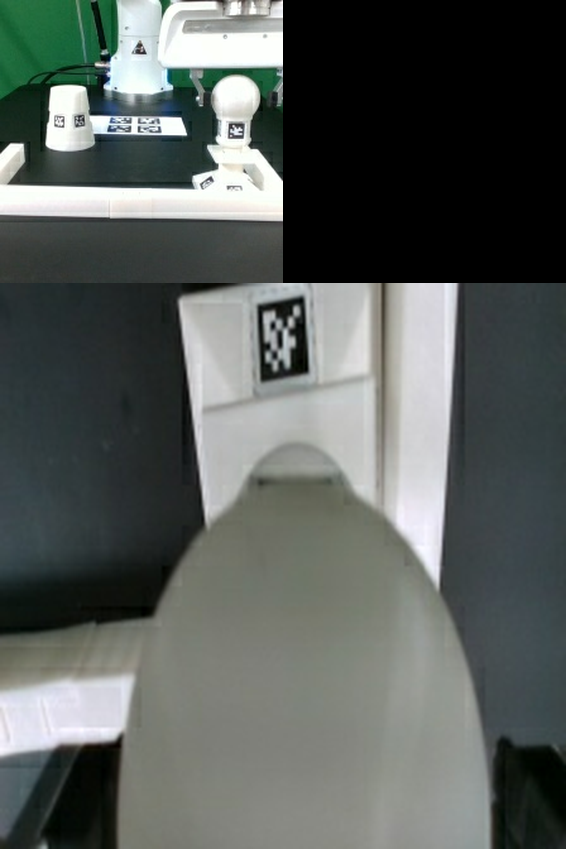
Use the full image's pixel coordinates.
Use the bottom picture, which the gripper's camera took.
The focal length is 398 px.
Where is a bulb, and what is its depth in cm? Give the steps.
Pixel: (314, 663)
Edge pixels: (145, 647), (460, 647)
Size in pixels = 460 - 145 = 315 px
Real size ~ 5.4 cm
Distance from the camera = focal length * real size / size in pixels = 398 * 5.4 / 315 = 6.8 cm
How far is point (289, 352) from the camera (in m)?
0.167
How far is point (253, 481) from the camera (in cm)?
13.3
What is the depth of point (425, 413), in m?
0.164
